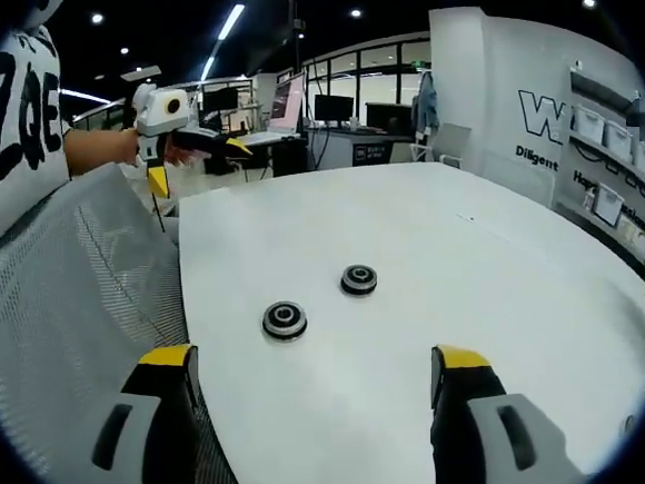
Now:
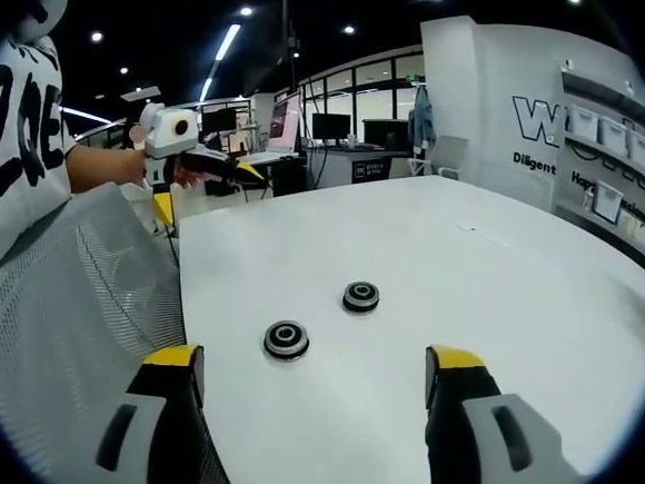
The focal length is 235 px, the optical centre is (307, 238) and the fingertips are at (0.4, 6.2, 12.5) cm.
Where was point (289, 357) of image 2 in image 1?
[287, 338]
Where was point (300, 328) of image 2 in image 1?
[299, 309]
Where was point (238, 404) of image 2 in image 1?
[237, 384]
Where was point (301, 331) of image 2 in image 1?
[300, 311]
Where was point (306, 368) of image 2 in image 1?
[304, 350]
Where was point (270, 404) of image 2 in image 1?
[268, 384]
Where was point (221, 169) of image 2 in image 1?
[213, 147]
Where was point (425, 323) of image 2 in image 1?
[422, 309]
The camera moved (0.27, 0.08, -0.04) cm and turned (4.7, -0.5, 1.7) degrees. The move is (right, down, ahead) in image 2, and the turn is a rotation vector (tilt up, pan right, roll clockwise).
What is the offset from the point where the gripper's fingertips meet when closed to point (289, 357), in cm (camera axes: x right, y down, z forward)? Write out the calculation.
Same point in image 1: (287, 338)
Lens distortion: small
With the camera's turn undone = (287, 338) rotated by (-4.7, 0.5, -1.7) degrees = (292, 362)
Parallax in y = 362 - 357 = 5 px, too small to triangulate
Estimated depth ≈ 20.1 cm
Right of the camera ≈ -1.7 cm
Down from the camera ≈ 11.3 cm
Offset = (right, down, depth) - fingertips = (-1.7, 11.3, 20.1) - (0.4, 6.2, 12.5) = (-2.1, 5.1, 7.6) cm
Between the fingers? no
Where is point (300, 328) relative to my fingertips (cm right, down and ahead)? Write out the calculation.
Same point in image 1: (299, 309)
Lens distortion: small
With the camera's turn undone = (299, 309) rotated by (-4.7, 0.5, -1.7) degrees = (303, 331)
Parallax in x = 303 - 300 = 3 px, too small to triangulate
Estimated depth ≈ 22.1 cm
Right of the camera ≈ -0.7 cm
Down from the camera ≈ 9.0 cm
Offset = (right, down, depth) - fingertips = (-0.7, 9.0, 22.1) - (0.4, 6.2, 12.5) = (-1.1, 2.8, 9.6) cm
Between the fingers? no
